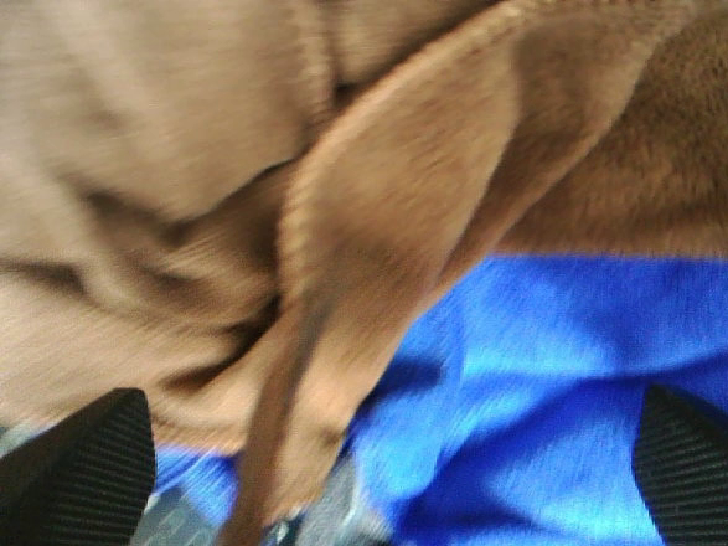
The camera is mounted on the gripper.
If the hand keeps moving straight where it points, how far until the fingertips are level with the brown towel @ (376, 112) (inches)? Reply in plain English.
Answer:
The axial distance from the jaws to the brown towel @ (376, 112) is 0.2 in.
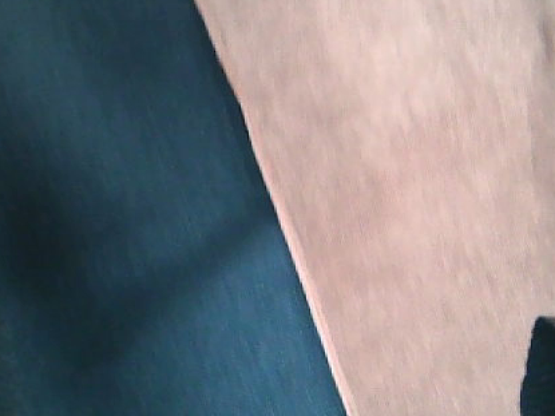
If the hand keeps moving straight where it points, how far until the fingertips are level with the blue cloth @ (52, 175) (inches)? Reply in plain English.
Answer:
The axial distance from the jaws to the blue cloth @ (52, 175) is 6.0 in.
